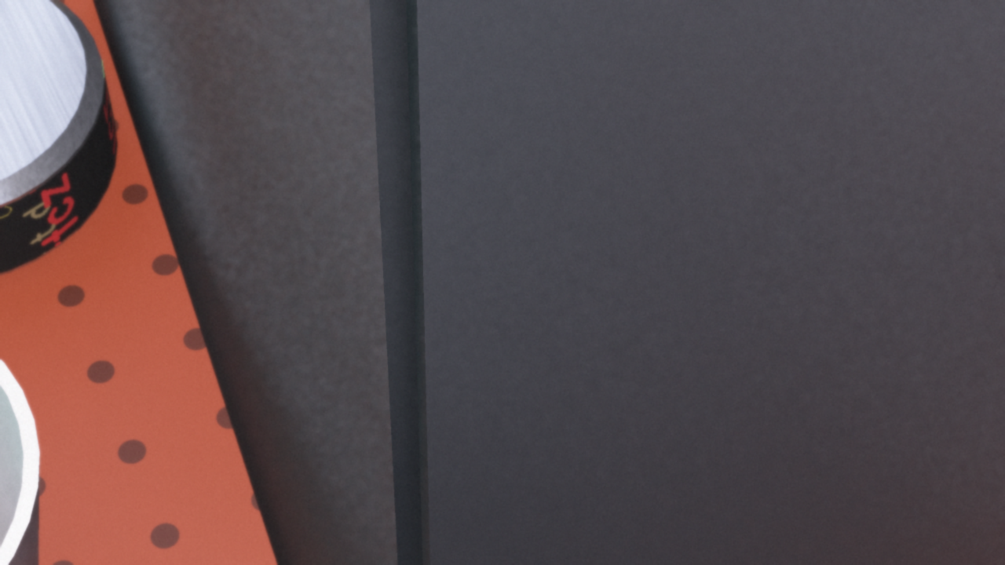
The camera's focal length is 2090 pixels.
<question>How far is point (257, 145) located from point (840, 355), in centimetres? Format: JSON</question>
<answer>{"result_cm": 9.3}</answer>
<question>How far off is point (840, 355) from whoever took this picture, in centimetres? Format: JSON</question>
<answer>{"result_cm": 26.9}</answer>
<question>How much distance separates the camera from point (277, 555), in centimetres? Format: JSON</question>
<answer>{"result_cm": 48.7}</answer>
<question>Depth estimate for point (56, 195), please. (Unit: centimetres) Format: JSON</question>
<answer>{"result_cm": 53.0}</answer>
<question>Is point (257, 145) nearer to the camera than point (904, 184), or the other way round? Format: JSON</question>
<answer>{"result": "point (904, 184)"}</answer>
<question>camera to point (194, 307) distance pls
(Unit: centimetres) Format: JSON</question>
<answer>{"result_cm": 53.4}</answer>
